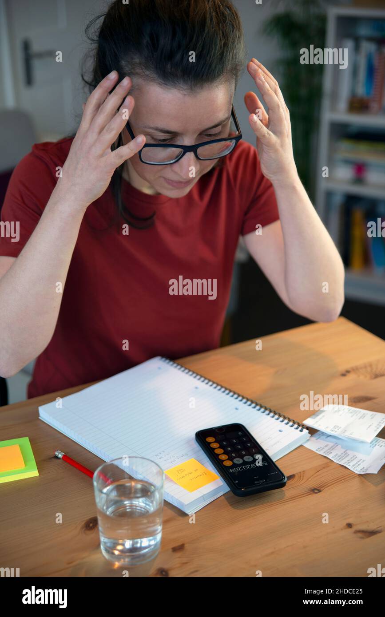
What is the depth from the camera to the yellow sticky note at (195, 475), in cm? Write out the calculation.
Opposite edges: (164, 473), (219, 479)
Real span across the view ~ 7.5 cm
Span in pixels = sqrt((219 - 164)**2 + (479 - 473)**2) = 55 px
Focal length ~ 650 px
Depth = focal length * real span / span in pixels = 650 * 7.5 / 55 = 88.6 cm
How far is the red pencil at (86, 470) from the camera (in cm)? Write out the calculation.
Opposite edges: (54, 453), (111, 483)
Real span across the view ~ 9.1 cm
Span in pixels = sqrt((111 - 54)**2 + (483 - 453)**2) = 64 px
Depth = focal length * real span / span in pixels = 650 * 9.1 / 64 = 92.4 cm
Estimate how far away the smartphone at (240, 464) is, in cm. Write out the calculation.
Opposite edges: (196, 432), (285, 485)
Real span across the view ~ 14.4 cm
Span in pixels = sqrt((285 - 196)**2 + (485 - 432)**2) = 104 px
Depth = focal length * real span / span in pixels = 650 * 14.4 / 104 = 90.0 cm
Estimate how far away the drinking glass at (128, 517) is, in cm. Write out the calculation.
Opposite edges: (128, 455), (128, 566)
Real span across the view ~ 13.1 cm
Span in pixels = 566 - 455 = 111 px
Depth = focal length * real span / span in pixels = 650 * 13.1 / 111 = 76.7 cm
